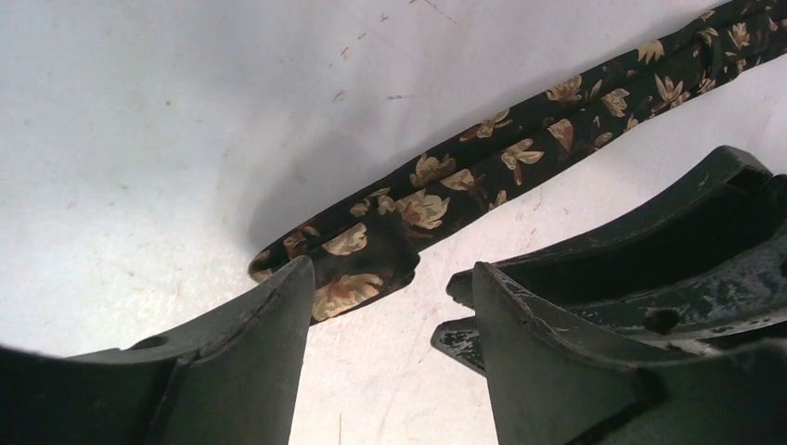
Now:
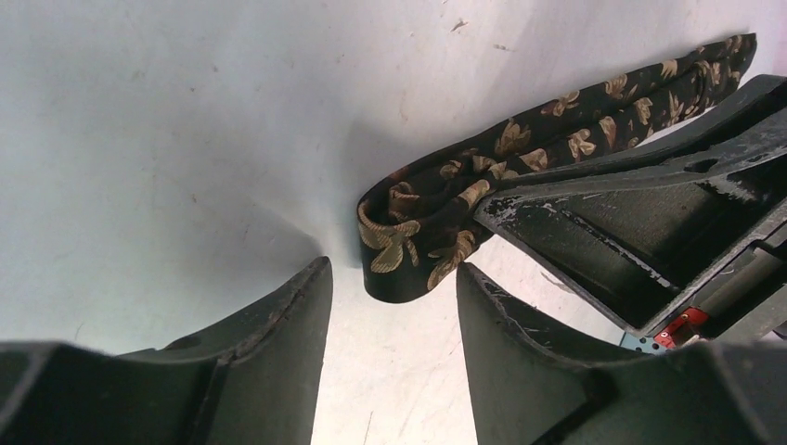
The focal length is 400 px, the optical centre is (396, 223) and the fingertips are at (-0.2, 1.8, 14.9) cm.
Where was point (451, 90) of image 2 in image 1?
[347, 146]
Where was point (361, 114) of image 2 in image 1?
[257, 187]
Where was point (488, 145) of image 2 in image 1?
[404, 180]
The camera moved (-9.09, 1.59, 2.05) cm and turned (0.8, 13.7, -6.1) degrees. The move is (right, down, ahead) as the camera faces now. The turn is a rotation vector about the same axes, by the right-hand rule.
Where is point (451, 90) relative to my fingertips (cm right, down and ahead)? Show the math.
Match in image 1: (347, 146)
Lens distortion: small
Without the rotation = (347, 146) rotated by (-0.8, -13.7, 6.1) degrees = (254, 137)
Parallax in x = 254 − 451 = -197 px
Pixels from centre = 254 − 396 = -142 px
Depth = (focal length × move right − pixels from centre × move ahead) / parallax = (400 × (-9.09) − (-142) × 2.05) / (-197) = (-3636 − (-291.1)) / (-197) = -3344.9 / (-197) = 17.0 cm
Right of the camera = (x − centre x) × depth / focal length = (451 − 396) × 17.0 / 400 = 2.3 cm
Down from the camera = (y − centre y) × depth / focal length = (90 − 223) × 17.0 / 400 = -5.7 cm
From the fingertips = (right, down, depth) − fingertips = (2.3, -5.7, 17.0) − (-0.2, 1.8, 14.9) = (2.5, -7.5, 2.1) cm
Between the fingers? no
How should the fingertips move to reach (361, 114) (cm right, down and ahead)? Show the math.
Match in image 1: (257, 187)
Lens distortion: small
Without the rotation = (257, 187) rotated by (-0.8, -13.7, 6.1) degrees = (143, 167)
Parallax in x = 143 − 361 = -218 px
Pixels from centre = 143 − 396 = -253 px
Depth = (focal length × move right − pixels from centre × move ahead) / parallax = (400 × (-9.09) − (-253) × 2.05) / (-218) = (-3636 − (-518.65)) / (-218) = -3117.35 / (-218) = 14.3 cm
Right of the camera = (x − centre x) × depth / focal length = (361 − 396) × 14.3 / 400 = -1.3 cm
Down from the camera = (y − centre y) × depth / focal length = (114 − 223) × 14.3 / 400 = -3.9 cm
From the fingertips = (right, down, depth) − fingertips = (-1.3, -3.9, 14.3) − (-0.2, 1.8, 14.9) = (-1.1, -5.7, -0.6) cm
Between the fingers? no
